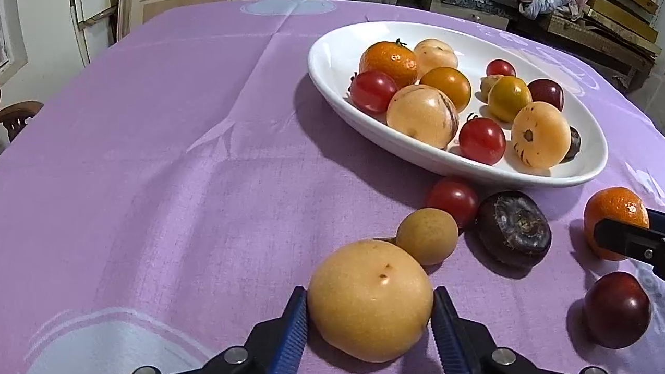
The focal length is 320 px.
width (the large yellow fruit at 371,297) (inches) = 1.7
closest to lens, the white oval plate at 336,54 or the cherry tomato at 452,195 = cherry tomato
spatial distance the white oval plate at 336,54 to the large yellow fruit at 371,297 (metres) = 0.220
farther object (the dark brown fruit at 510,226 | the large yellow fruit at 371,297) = dark brown fruit
